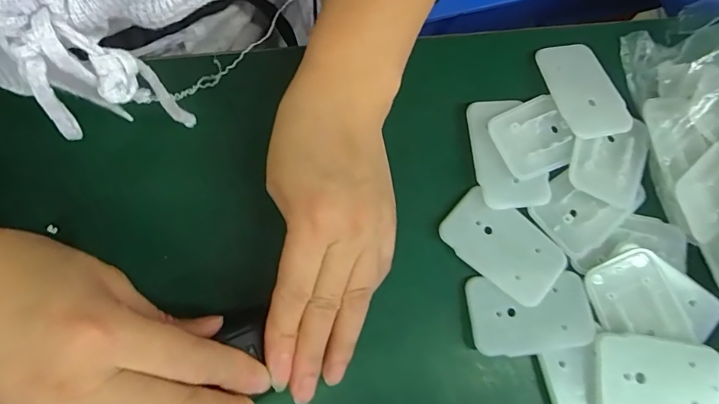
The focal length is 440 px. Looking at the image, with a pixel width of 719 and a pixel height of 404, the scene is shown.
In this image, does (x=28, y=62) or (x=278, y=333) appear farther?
(x=278, y=333)

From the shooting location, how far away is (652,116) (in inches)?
10.36

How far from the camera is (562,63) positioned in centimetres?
28.4

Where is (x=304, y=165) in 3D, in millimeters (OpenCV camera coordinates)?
(-25, -17, 203)

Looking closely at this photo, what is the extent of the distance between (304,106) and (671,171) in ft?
0.697

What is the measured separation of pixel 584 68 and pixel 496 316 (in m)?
0.170

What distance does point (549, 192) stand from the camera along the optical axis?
0.261 metres

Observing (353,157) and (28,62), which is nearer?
(28,62)

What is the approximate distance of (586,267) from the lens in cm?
25.3

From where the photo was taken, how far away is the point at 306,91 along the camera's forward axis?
21.6 centimetres

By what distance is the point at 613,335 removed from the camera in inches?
9.38

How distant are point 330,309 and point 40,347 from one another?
0.116 metres

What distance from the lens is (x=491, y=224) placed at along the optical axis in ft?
0.834

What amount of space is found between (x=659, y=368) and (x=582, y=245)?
0.072 meters

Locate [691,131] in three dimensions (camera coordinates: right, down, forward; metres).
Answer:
(0.195, -0.041, 0.258)

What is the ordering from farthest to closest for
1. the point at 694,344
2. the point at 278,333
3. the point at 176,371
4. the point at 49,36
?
the point at 694,344 > the point at 278,333 > the point at 176,371 > the point at 49,36

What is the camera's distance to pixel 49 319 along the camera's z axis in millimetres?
156

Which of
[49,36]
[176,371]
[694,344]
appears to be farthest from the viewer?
[694,344]

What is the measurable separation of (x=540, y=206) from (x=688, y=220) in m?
0.082

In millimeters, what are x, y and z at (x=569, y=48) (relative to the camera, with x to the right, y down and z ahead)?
(137, -100, 287)

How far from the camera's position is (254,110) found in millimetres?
271

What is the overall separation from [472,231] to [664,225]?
0.386ft

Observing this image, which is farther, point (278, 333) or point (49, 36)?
point (278, 333)
